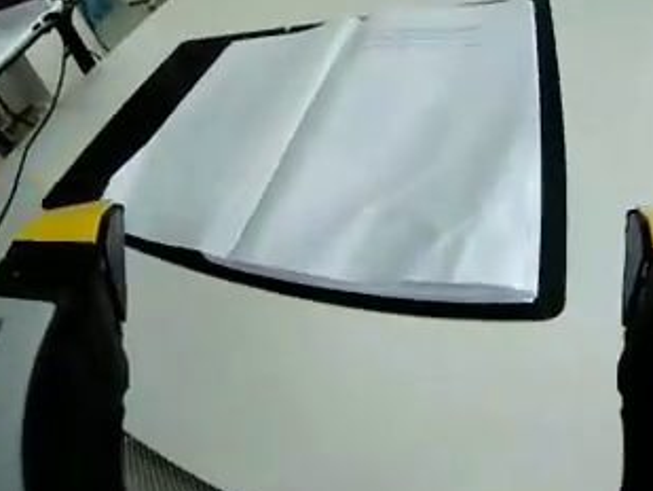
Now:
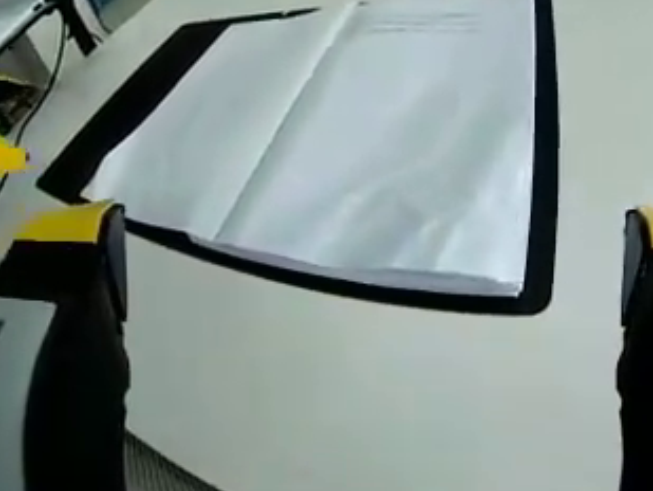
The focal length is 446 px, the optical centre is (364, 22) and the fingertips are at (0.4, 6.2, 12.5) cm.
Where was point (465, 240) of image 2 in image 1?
[479, 251]
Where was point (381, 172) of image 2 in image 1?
[393, 186]
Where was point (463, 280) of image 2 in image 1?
[481, 289]
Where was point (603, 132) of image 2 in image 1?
[606, 139]
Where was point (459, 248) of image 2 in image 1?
[474, 259]
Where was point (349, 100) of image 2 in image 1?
[357, 116]
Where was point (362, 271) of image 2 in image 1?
[379, 284]
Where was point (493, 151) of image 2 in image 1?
[501, 163]
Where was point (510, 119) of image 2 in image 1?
[516, 131]
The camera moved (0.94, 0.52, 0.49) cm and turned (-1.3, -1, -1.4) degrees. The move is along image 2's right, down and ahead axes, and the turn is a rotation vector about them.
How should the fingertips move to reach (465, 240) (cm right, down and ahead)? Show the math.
Same point in image 1: (479, 251)
Lens distortion: too large to triangulate
Depth ≈ 19.7 cm
Right of the camera ≈ 5.0 cm
Down from the camera ≈ 10.8 cm
From the fingertips = (right, down, depth) - fingertips = (5.0, 10.8, 19.7) - (0.4, 6.2, 12.5) = (4.6, 4.6, 7.2) cm
Between the fingers? no
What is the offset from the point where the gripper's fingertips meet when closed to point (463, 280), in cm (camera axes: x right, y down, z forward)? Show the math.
Same point in image 1: (481, 289)
Lens distortion: too large to triangulate
Depth ≈ 18.4 cm
Right of the camera ≈ 4.8 cm
Down from the camera ≈ 12.3 cm
From the fingertips = (right, down, depth) - fingertips = (4.8, 12.3, 18.4) - (0.4, 6.2, 12.5) = (4.4, 6.1, 5.9) cm
Between the fingers? no
